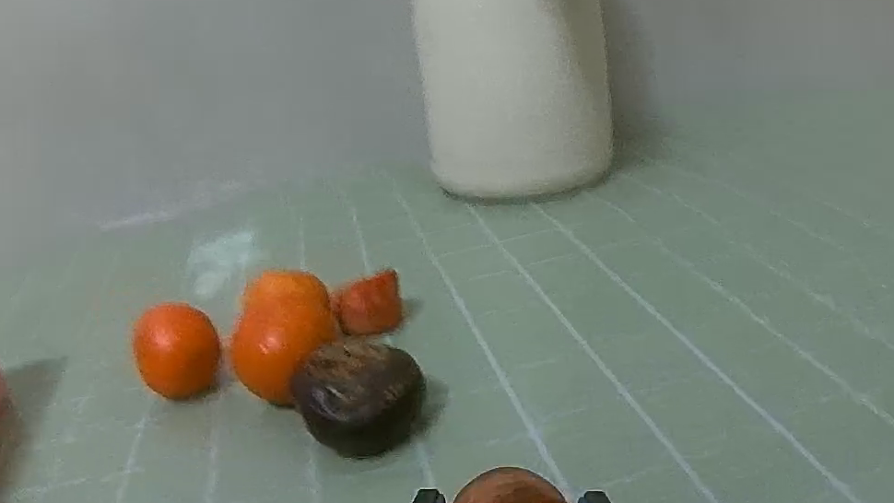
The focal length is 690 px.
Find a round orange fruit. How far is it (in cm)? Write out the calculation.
Pixel: (275, 335)
Opposite edges: (247, 388), (307, 299)
Size in the image = sqrt((307 - 247)**2 + (388 - 299)**2) = 107 px
Physical size ~ 4.0 cm
Depth = focal length * physical size / size in the image = 690 * 4.0 / 107 = 25.8 cm
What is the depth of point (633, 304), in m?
0.299
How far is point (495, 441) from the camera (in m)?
0.223
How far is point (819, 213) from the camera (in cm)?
37.8
